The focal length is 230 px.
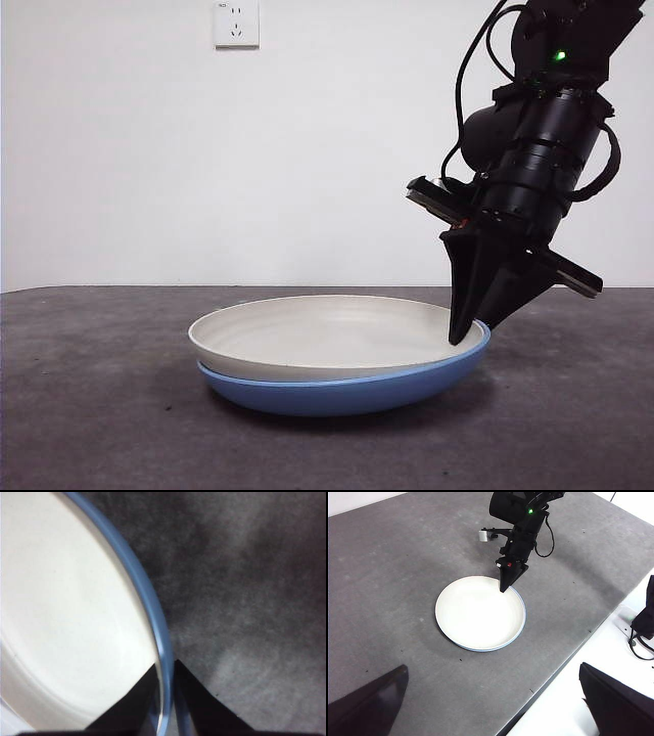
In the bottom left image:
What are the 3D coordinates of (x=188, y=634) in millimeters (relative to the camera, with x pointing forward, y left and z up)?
(141, -13, -13)

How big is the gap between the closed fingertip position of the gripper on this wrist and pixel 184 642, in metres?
0.03

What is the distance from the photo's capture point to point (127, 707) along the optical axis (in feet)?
0.26

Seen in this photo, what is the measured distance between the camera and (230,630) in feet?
0.42

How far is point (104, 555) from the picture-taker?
0.12 meters

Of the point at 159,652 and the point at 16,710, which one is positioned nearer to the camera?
the point at 159,652

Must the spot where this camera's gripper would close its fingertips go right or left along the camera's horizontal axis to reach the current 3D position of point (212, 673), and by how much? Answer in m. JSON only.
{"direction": "right", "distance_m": 0.027}

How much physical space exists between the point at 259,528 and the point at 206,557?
0.03 m

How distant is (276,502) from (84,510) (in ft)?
0.26

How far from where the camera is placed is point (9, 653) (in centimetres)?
20.2

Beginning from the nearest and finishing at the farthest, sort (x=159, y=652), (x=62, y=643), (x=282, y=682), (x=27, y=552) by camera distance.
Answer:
(x=159, y=652)
(x=282, y=682)
(x=27, y=552)
(x=62, y=643)

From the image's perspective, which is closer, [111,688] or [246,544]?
[246,544]

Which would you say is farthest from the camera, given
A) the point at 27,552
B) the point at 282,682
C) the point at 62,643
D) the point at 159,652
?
the point at 62,643

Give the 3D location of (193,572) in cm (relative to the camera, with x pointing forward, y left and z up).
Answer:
(12.5, -1.5, 2.2)

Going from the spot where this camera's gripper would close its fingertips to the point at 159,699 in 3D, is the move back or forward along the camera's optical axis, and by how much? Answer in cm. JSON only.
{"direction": "back", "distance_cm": 2.2}

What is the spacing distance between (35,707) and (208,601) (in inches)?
7.18

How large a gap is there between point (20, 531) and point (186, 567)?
10.3 cm

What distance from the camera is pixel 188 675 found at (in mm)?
102

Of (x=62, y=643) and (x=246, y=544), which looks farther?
(x=62, y=643)

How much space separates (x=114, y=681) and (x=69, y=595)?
0.07 metres

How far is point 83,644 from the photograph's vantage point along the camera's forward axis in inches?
6.36

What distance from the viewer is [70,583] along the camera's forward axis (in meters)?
0.14

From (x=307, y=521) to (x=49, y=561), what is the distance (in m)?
0.14

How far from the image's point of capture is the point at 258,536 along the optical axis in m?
0.10

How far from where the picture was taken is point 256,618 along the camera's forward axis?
0.389 feet

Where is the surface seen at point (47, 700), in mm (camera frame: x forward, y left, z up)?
(203, 105, -77)

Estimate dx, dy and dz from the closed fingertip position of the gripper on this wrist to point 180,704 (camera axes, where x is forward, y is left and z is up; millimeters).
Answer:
(-25, -5, -9)
